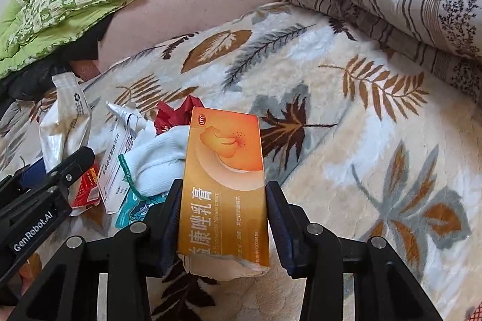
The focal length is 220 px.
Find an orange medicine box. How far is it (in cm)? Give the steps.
Position in the image: (225, 186)
Edge pixels: (181, 195), (265, 191)
Size in the image = sqrt((265 - 181)^2 + (195 - 191)^2) = 84 px
True size: about 3.9 cm
Depth = focal length * true size / size in the image = 220 * 3.9 / 84 = 10.2 cm
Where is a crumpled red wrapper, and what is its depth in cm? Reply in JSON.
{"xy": [174, 112], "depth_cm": 26.3}
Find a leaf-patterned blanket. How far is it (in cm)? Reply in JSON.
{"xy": [355, 103], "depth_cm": 23.0}
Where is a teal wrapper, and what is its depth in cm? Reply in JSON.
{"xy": [132, 209], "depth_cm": 18.8}
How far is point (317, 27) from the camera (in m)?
0.371
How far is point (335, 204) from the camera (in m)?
0.164
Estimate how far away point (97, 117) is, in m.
0.343
